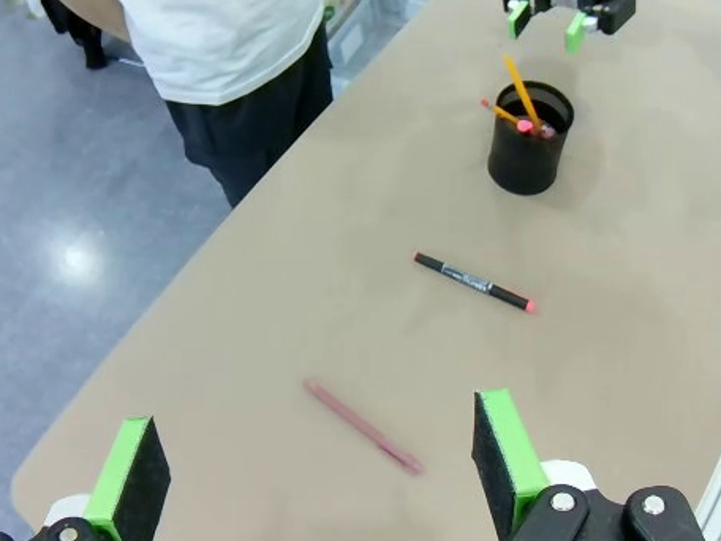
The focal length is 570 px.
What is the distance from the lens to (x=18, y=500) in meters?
0.516

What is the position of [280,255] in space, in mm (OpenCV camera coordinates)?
(-87, -16, 625)

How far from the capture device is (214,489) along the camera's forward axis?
518 mm

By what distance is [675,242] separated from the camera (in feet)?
1.927

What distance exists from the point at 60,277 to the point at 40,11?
123.5 cm

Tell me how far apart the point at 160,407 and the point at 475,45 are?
2.004 feet

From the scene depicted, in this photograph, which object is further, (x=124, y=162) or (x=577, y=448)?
(x=124, y=162)

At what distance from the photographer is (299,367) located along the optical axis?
567mm

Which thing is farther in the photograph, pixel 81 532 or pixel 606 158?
pixel 606 158

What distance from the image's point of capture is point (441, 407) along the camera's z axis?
538 millimetres

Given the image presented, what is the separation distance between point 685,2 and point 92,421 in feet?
3.405

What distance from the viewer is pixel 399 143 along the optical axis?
2.222 ft

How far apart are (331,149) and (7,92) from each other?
7.604ft

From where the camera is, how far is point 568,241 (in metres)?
0.602

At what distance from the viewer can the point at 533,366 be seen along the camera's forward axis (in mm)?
547

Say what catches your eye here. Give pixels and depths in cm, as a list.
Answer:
- reddish pen [362, 424]: 53.5 cm
- black pen [476, 282]: 58.3 cm
- holder [528, 144]: 55.6 cm

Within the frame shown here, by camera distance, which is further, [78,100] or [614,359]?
[78,100]

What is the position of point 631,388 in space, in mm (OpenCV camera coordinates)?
(273, 118, 525)
